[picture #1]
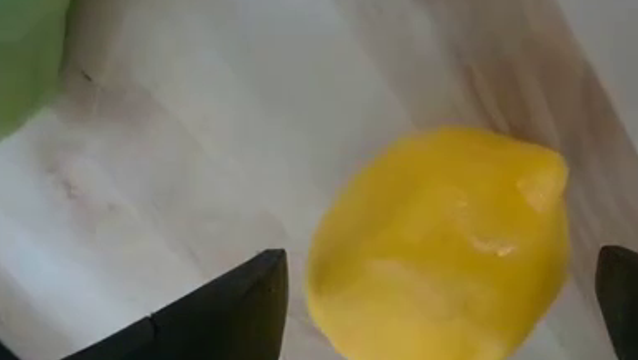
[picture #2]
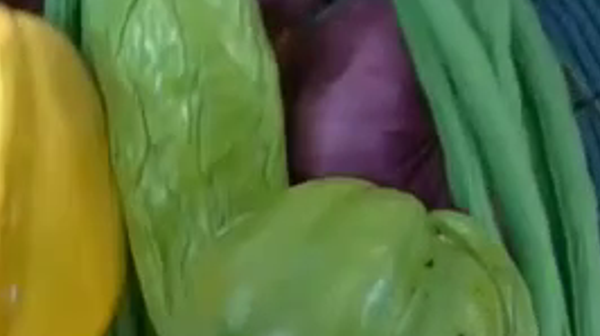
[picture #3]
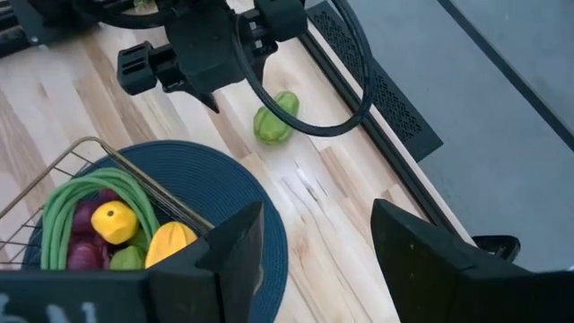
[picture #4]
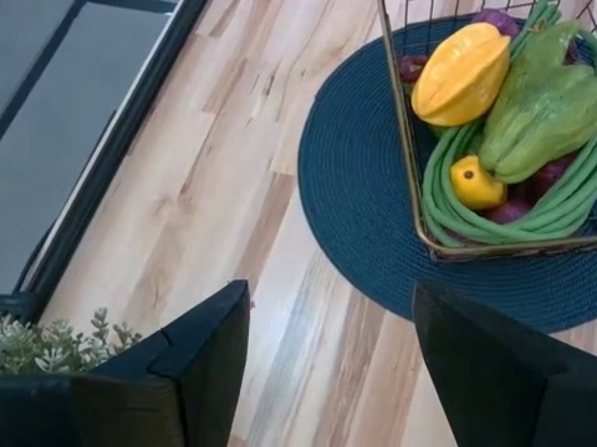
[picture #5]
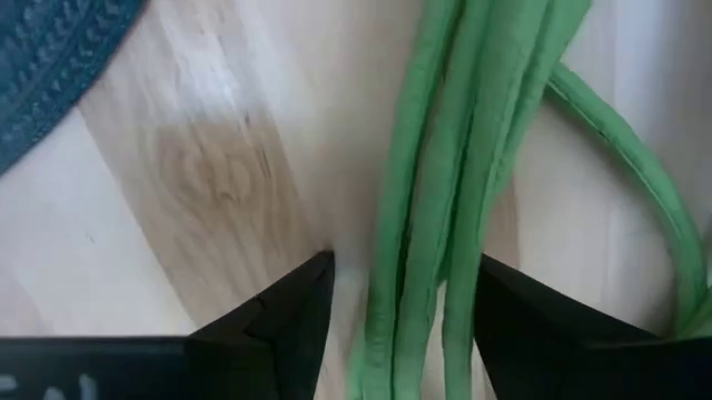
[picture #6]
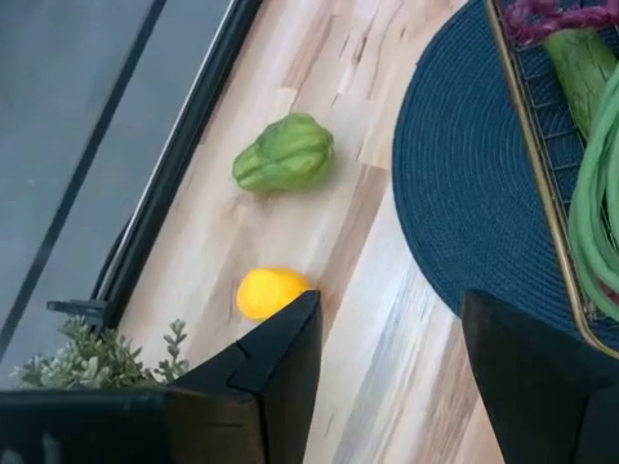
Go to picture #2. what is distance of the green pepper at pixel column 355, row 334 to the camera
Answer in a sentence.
Measured from the camera, the green pepper at pixel column 355, row 334 is 9.4 centimetres away.

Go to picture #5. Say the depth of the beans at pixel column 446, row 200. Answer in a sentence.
The beans at pixel column 446, row 200 have a depth from the camera of 8.4 centimetres.

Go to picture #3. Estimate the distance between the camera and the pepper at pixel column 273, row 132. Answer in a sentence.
The pepper at pixel column 273, row 132 lies at roughly 46.1 centimetres from the camera.

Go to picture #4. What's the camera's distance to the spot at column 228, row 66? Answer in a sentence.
The spot at column 228, row 66 lies at roughly 53.5 centimetres from the camera.

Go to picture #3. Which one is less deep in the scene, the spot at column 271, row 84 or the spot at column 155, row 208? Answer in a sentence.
In the depth comparison of the spot at column 271, row 84 and the spot at column 155, row 208, the closer one is the spot at column 155, row 208.

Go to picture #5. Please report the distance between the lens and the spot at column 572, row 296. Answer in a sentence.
The image puts the spot at column 572, row 296 at a depth of 10.8 centimetres.

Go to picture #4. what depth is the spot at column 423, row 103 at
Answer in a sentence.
From where the picture was taken, the spot at column 423, row 103 is about 36.3 centimetres away.

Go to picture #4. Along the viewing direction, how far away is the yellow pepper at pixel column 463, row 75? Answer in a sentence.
The yellow pepper at pixel column 463, row 75 sits 34.7 centimetres from the camera.

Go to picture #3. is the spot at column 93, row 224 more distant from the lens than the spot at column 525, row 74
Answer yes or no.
no

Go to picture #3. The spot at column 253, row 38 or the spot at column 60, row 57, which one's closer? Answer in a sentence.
Of the spot at column 253, row 38 and the spot at column 60, row 57, the one nearer the lens is the spot at column 253, row 38.

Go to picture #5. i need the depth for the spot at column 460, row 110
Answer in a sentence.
From where the picture was taken, the spot at column 460, row 110 is about 7.9 centimetres away.

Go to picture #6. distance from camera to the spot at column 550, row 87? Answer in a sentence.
The depth of the spot at column 550, row 87 is 33.2 centimetres.

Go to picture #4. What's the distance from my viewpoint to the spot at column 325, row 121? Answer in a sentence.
The spot at column 325, row 121 lies at roughly 48.0 centimetres from the camera.

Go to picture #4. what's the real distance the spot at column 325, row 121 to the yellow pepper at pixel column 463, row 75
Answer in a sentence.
The segment joining the spot at column 325, row 121 and the yellow pepper at pixel column 463, row 75 has a length of 17.2 centimetres.

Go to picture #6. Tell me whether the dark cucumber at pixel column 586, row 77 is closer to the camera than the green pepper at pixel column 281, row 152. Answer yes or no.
yes

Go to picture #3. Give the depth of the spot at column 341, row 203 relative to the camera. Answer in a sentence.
The depth of the spot at column 341, row 203 is 49.0 centimetres.

